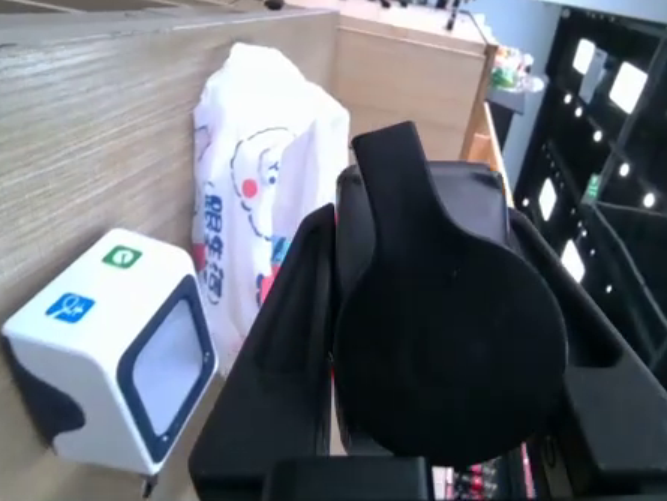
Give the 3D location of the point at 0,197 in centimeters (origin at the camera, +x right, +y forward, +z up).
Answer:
(-14.8, 22.9, 2.4)

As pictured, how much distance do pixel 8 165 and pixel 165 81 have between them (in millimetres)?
137

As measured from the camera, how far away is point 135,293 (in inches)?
10.85

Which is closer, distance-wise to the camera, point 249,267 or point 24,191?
point 24,191

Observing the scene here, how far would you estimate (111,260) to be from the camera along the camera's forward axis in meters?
0.287

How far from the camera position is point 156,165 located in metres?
0.353

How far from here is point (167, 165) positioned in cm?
36.7

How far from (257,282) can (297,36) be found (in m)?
0.335

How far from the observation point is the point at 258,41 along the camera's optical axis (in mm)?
474

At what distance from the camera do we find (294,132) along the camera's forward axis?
1.301 feet

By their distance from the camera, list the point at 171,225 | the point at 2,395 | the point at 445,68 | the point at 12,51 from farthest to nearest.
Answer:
the point at 445,68, the point at 171,225, the point at 2,395, the point at 12,51

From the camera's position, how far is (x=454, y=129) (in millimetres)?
819

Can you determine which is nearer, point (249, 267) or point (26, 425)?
point (26, 425)

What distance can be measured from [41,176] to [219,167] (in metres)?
0.157

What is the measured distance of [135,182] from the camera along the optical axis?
0.333 meters

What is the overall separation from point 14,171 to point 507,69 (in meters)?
1.438

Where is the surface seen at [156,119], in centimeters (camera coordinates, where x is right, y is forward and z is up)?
(-11.9, 33.9, 8.9)

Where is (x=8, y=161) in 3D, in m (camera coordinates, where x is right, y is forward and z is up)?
(-0.145, 0.228, 0.040)

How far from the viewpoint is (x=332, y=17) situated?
72.9 centimetres

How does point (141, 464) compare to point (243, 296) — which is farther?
point (243, 296)

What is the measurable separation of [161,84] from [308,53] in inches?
14.39

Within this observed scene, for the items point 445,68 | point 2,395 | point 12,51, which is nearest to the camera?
point 12,51

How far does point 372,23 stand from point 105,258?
0.655 metres
